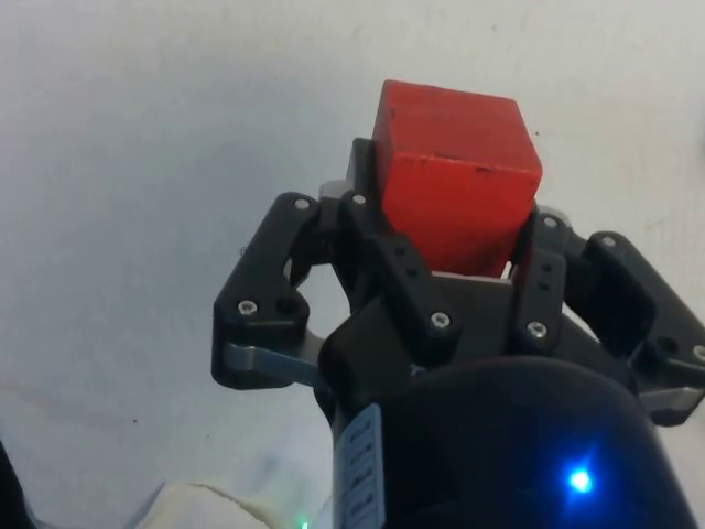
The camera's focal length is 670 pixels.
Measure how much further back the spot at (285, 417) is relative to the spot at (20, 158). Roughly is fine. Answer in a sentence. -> How much farther the spot at (285, 417) is than the spot at (20, 158) from the camera: 16cm.
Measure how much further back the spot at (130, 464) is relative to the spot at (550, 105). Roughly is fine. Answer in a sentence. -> How much farther the spot at (130, 464) is than the spot at (550, 105) from the camera: 19cm.
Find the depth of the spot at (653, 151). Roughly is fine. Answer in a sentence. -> The spot at (653, 151) has a depth from the camera of 46cm.
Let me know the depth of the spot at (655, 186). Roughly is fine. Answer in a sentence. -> The photo places the spot at (655, 186) at a depth of 48cm.
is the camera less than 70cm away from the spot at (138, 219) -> Yes
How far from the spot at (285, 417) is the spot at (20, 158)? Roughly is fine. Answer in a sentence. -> The spot at (20, 158) and the spot at (285, 417) sit about 30cm from each other.
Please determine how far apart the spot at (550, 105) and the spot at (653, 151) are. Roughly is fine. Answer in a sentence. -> The straight-line distance between the spot at (550, 105) and the spot at (653, 151) is 8cm.
